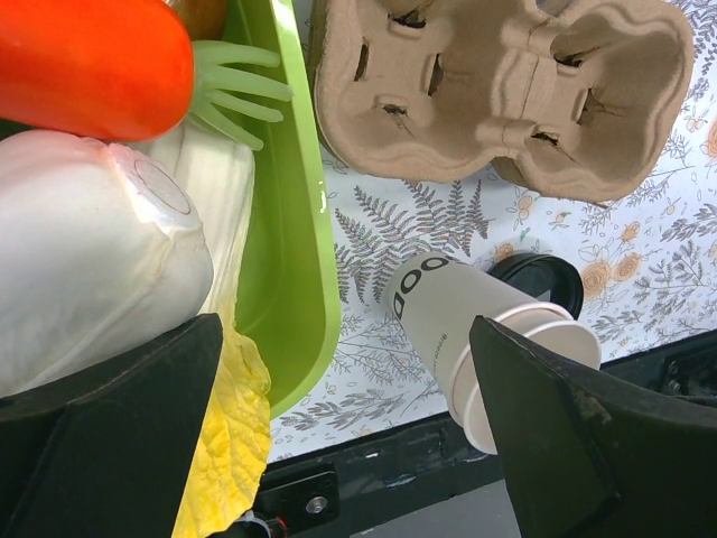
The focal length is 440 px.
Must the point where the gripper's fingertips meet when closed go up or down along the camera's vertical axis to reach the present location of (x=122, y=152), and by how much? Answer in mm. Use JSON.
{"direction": "up", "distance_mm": 53}

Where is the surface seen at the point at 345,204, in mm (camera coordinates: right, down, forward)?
(-3, -45, 291)

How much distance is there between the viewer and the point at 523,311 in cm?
22.1

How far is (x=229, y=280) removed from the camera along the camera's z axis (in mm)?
204

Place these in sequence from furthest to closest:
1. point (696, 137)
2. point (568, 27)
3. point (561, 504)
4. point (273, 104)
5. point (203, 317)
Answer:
point (696, 137), point (568, 27), point (273, 104), point (203, 317), point (561, 504)

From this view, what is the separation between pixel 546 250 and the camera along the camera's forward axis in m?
0.371

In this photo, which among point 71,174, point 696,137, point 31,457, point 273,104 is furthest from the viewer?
point 696,137

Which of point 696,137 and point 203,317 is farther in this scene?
point 696,137

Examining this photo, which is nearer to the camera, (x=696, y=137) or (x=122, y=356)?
(x=122, y=356)

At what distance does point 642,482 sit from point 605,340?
0.452 m

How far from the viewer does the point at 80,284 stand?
0.107 meters

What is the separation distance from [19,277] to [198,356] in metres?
0.050

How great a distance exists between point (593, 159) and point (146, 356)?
28.5cm

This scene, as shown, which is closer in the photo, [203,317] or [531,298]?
[203,317]

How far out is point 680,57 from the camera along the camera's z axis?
23.9 centimetres

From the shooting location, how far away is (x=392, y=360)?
0.363 metres

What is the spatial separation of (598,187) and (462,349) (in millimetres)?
133

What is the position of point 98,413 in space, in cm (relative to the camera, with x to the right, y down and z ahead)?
(-4.6, 2.5, 7.9)

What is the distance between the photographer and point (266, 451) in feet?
0.732

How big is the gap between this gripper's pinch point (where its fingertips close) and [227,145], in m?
0.095

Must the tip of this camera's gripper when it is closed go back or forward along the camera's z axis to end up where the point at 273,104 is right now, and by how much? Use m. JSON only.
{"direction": "forward", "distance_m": 0.035}

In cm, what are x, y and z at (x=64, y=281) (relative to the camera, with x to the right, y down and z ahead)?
(-6.8, 0.2, 10.4)

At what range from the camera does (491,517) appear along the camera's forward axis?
526 millimetres

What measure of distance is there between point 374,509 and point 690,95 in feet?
1.532

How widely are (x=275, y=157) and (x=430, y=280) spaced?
0.124 metres

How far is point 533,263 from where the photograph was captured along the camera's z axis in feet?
1.137

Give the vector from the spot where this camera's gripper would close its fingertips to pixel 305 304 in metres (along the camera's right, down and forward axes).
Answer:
(-0.024, 0.000, 0.101)
